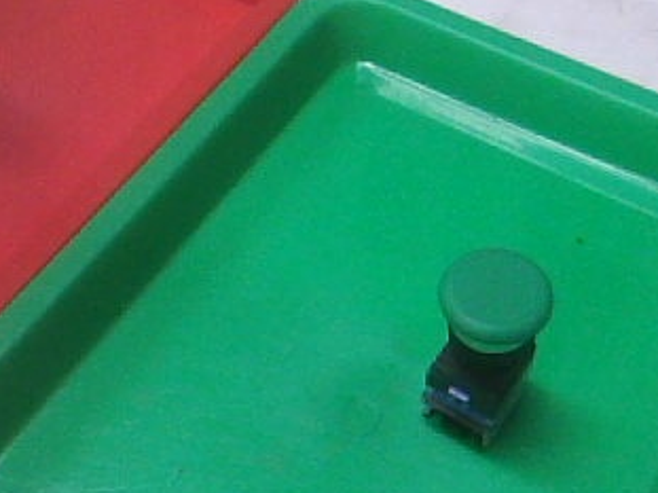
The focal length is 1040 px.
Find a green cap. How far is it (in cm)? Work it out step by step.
Pixel: (494, 293)
Endpoints: (447, 323), (544, 274)
Span in the image = √((544 − 447)² + (323 − 274)²) = 109 px
Physical span ≈ 3.6 cm
Depth = focal length × physical span ÷ span in the image = 1040 × 3.6 ÷ 109 = 34.3 cm
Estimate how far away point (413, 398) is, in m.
0.406
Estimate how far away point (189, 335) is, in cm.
41.8
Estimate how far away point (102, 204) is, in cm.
41.8
